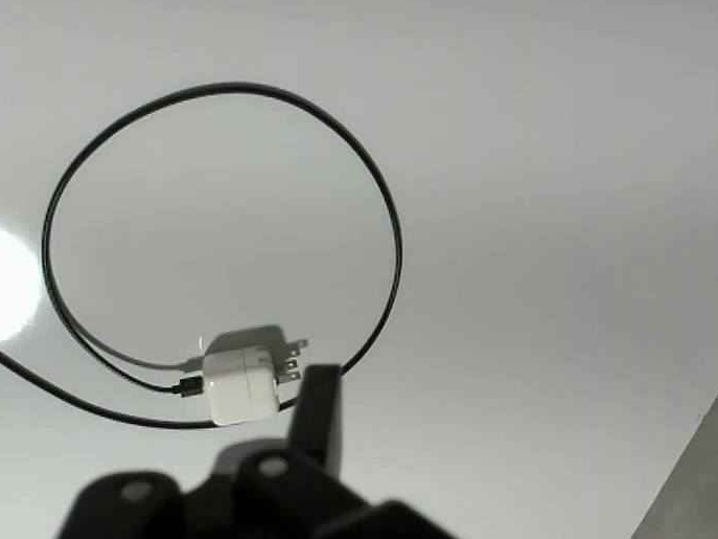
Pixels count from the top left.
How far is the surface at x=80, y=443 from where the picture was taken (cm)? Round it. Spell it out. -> fifty-three centimetres
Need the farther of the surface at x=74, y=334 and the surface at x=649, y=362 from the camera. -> the surface at x=649, y=362
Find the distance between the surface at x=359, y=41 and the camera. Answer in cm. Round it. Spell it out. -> forty-three centimetres
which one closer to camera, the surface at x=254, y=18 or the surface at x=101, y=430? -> the surface at x=254, y=18
